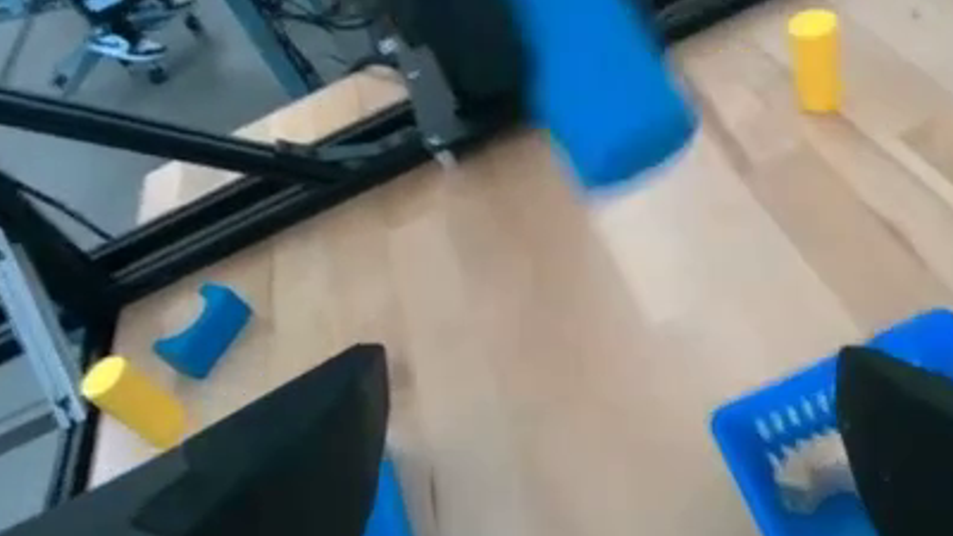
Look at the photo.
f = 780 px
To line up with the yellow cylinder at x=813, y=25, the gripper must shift right.
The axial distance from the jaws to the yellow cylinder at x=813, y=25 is 402 mm.
